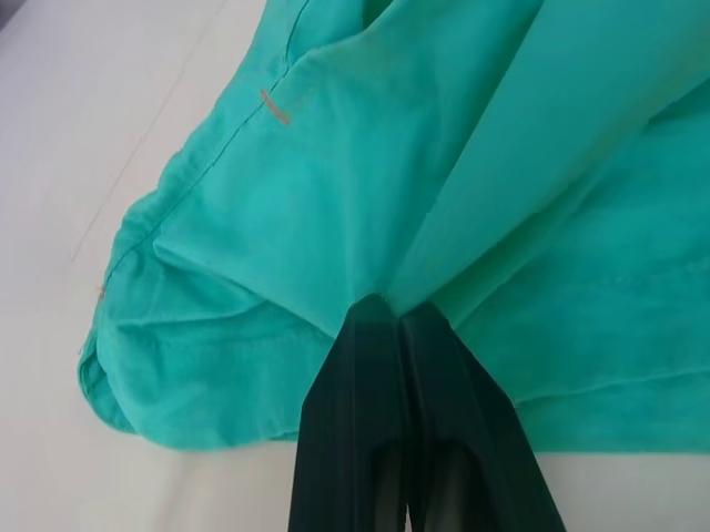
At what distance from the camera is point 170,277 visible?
0.152 meters

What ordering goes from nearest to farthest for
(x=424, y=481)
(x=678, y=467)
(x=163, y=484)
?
(x=424, y=481) → (x=678, y=467) → (x=163, y=484)

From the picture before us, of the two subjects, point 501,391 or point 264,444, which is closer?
point 501,391

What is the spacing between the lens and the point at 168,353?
0.141 metres

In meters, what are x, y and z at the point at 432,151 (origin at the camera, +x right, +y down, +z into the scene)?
(0.020, -0.031, 0.116)

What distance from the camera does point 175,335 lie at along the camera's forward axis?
0.143 m

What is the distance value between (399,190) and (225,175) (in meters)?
0.069

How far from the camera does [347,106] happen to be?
12.6 centimetres

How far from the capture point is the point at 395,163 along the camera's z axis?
0.119m

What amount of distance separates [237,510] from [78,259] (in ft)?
0.411

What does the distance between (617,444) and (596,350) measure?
0.81 inches

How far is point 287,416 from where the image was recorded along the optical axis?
0.388 feet

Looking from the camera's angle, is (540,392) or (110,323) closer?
(540,392)

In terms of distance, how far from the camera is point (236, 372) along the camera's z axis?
13.1 cm

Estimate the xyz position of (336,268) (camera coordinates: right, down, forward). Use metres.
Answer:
(-0.005, 0.000, 0.117)

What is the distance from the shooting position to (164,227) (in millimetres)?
159

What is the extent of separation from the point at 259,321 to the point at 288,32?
10.3cm

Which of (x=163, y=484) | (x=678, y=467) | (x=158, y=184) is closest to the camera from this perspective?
(x=678, y=467)

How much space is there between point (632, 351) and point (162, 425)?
0.422 ft

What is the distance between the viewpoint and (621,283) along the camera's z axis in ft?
0.323

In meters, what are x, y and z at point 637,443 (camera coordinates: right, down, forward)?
(0.060, 0.038, 0.092)

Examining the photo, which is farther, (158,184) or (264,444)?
(158,184)

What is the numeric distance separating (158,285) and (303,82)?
0.084 meters
